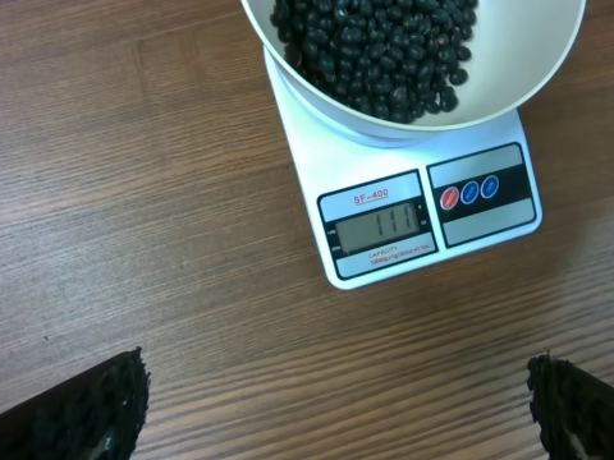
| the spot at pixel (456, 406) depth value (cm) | 27 |
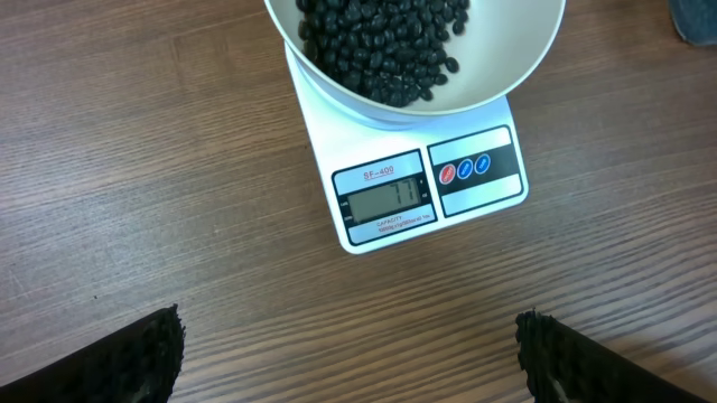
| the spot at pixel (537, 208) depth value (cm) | 30 |
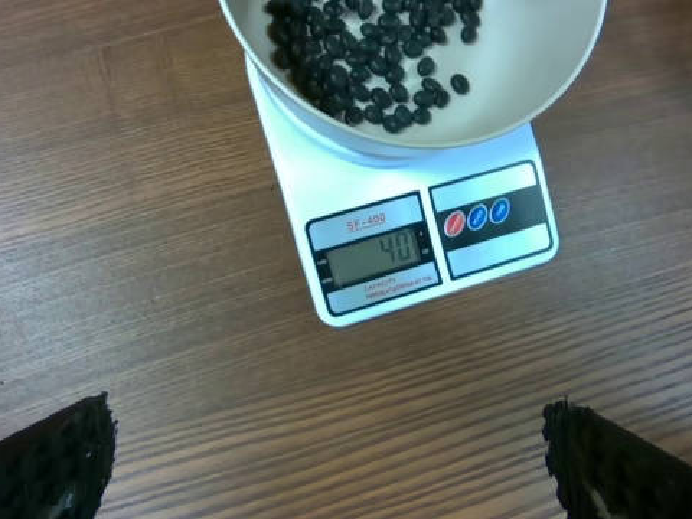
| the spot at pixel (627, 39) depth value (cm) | 32 |
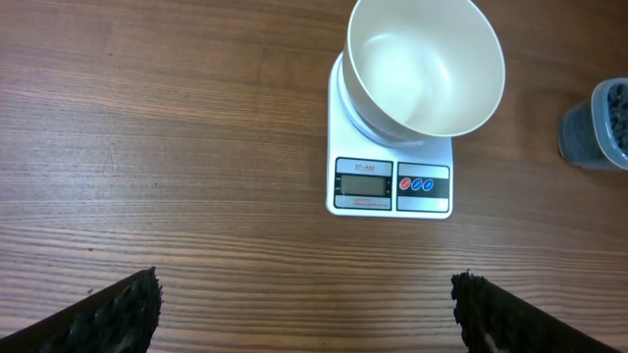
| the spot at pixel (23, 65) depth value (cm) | 31 |
